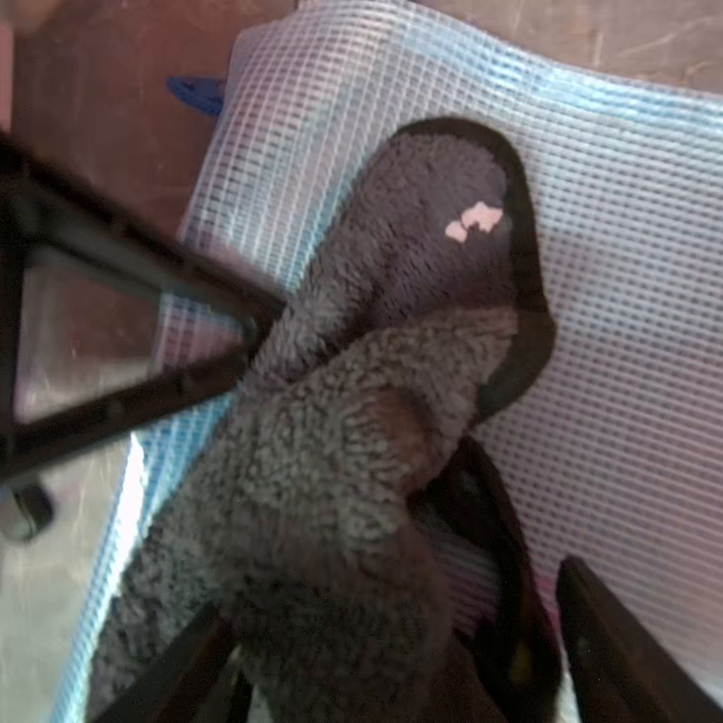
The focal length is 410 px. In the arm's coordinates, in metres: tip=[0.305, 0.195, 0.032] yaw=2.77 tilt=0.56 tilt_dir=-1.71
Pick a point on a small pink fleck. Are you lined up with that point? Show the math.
Small pink fleck: at (475, 220)
Spot straight below the gripper: (423, 553)
Gap right in the picture ≈ 0.016 m
Gap up in the picture ≈ 0.087 m
Picture right, in the arm's axes = (cos(yaw), sin(yaw)) = (cos(2.77), sin(2.77)) = (-0.932, 0.363)
Picture up, in the arm's axes = (-sin(yaw), cos(yaw)) = (-0.363, -0.932)
Move = gap right × picture right + gap up × picture up = 0.016 × (-0.932, 0.363) + 0.087 × (-0.363, -0.932) = (-0.046, -0.075) m
Goal = tip + move = (0.305, 0.195) + (-0.046, -0.075) = (0.259, 0.120) m
Length of the move = √((-0.046)² + (-0.075)²) = 0.088 m
Lined up (within 0.02 m)? 0.088 ≥ 0.02, so no
